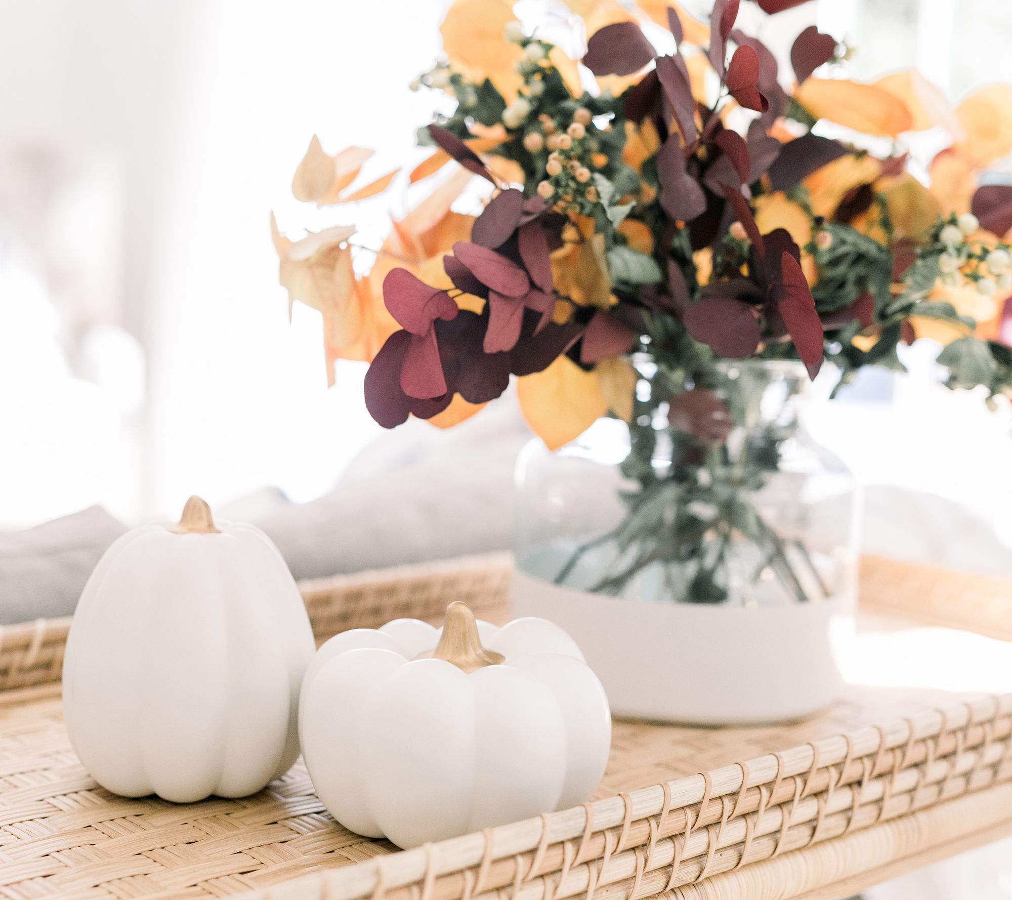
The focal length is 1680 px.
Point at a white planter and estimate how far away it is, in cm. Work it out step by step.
Position in the image: (701, 654)
Edges: (516, 614), (841, 678)
Size in pixels = √((841 − 516)² + (678 − 614)²) = 331 px
Actual size ≈ 18.4 cm
Distance = focal length × actual size / size in pixels = 1680 × 18.4 / 331 = 93.4 cm
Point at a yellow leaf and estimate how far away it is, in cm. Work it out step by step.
Position in the image: (854, 105)
Edges: (795, 90), (912, 121)
Size in pixels = √((912 − 795)² + (121 − 90)²) = 121 px
Actual size ≈ 6.6 cm
Distance = focal length × actual size / size in pixels = 1680 × 6.6 / 121 = 91.6 cm
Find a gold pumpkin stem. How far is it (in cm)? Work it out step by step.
Position in the image: (463, 641)
Edges: (446, 607), (478, 668)
Size in pixels = √((478 − 446)² + (668 − 607)²) = 69 px
Actual size ≈ 3.1 cm
Distance = focal length × actual size / size in pixels = 1680 × 3.1 / 69 = 75.5 cm
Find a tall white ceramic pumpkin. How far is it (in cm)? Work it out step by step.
Position in the image: (187, 661)
Edges: (166, 798), (205, 503)
Size in pixels = √((205 − 166)² + (798 − 503)²) = 298 px
Actual size ≈ 13.7 cm
Distance = focal length × actual size / size in pixels = 1680 × 13.7 / 298 = 77.2 cm
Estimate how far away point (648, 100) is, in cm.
86.8
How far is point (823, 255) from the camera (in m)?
0.916
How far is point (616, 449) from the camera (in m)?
0.969
